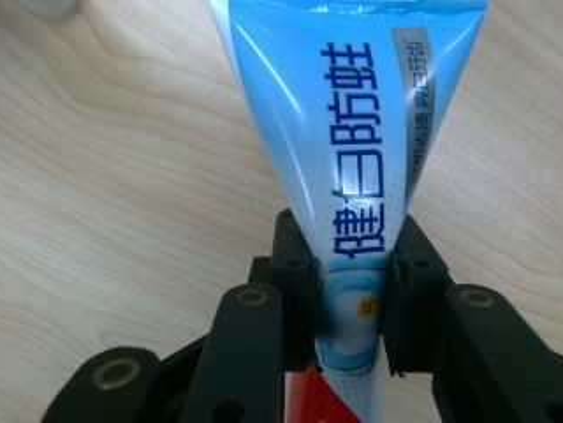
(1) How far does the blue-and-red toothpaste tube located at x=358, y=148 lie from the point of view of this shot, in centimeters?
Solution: about 7.4 cm
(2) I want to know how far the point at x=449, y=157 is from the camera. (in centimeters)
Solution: about 16.3 cm
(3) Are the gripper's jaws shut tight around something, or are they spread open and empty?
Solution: The gripper is closed around an object.
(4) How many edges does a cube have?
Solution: 12 edges
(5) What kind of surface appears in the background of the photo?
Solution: A light wood-grain surface
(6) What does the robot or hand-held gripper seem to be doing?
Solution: Grasping a tube
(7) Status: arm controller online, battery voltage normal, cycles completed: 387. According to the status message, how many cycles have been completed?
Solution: 387 cycles
